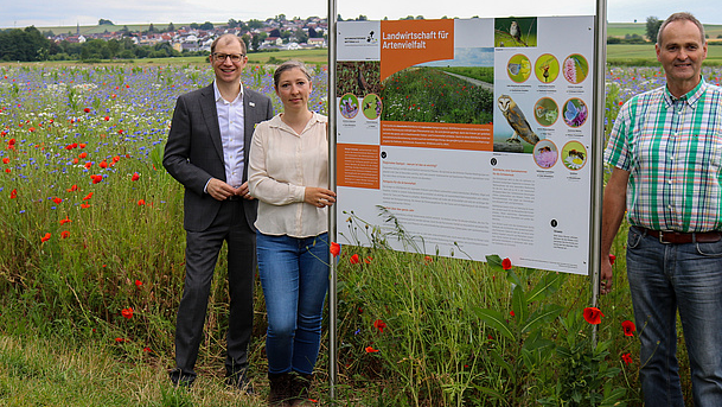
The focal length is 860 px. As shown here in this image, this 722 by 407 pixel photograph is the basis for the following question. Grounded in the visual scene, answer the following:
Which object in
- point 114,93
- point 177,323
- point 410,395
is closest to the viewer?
point 410,395

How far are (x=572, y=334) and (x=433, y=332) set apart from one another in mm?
782

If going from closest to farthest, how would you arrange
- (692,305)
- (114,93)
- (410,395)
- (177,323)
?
(692,305) < (410,395) < (177,323) < (114,93)

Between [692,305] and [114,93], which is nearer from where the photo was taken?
[692,305]

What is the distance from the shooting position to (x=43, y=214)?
7.04 m

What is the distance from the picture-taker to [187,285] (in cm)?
545

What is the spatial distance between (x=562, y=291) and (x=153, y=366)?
2844mm

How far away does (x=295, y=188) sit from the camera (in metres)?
4.82

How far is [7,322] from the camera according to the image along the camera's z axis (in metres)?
6.54

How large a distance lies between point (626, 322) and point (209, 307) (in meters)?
3.09

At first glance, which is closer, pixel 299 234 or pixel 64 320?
pixel 299 234

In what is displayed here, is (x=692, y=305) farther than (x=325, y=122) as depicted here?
No

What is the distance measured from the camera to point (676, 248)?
3713 millimetres

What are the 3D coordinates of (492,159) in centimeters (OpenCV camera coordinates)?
(65, -22, 424)

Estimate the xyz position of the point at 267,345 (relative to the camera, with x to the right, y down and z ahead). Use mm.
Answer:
(-549, 835, 5006)

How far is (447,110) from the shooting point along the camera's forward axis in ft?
14.4

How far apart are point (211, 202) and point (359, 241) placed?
1.10 m

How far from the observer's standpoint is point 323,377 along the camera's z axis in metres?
5.60

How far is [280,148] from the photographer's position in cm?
491

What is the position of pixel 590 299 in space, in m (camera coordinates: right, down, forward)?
(1.09, 0.45, 4.04)

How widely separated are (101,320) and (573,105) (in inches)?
147

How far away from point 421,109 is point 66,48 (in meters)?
29.4

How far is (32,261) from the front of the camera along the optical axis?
6.88 m
